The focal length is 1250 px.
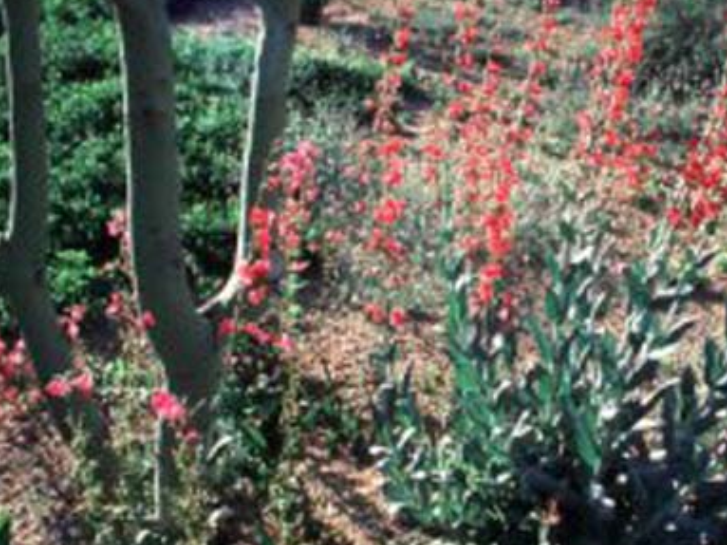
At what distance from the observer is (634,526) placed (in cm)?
303

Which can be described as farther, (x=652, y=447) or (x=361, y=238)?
(x=361, y=238)

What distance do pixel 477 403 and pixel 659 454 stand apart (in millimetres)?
518

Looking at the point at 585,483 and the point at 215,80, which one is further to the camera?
the point at 215,80

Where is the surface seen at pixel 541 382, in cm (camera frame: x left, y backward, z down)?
(-45, -310, 28)

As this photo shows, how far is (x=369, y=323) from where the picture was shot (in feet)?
15.4

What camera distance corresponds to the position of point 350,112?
693 centimetres

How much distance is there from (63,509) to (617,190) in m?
2.47

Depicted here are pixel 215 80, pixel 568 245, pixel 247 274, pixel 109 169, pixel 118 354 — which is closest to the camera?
pixel 247 274

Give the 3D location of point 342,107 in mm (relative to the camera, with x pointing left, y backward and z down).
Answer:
(119, -7203, -951)

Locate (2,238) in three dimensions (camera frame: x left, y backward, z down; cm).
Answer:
(89, -319, -9)

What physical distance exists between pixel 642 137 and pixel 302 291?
95.3 inches

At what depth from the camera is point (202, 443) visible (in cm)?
337

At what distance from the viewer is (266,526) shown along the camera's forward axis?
3599 millimetres

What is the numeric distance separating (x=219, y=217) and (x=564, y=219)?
7.03ft

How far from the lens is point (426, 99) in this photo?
7602 millimetres

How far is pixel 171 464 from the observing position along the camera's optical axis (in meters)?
3.30

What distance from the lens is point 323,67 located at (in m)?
7.44

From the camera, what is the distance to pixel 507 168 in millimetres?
3973

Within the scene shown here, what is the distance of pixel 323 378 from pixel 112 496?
3.35 ft

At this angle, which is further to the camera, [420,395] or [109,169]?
[109,169]

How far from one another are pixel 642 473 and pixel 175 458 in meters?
1.11

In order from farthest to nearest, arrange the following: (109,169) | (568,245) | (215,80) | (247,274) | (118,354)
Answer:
(215,80), (109,169), (118,354), (568,245), (247,274)
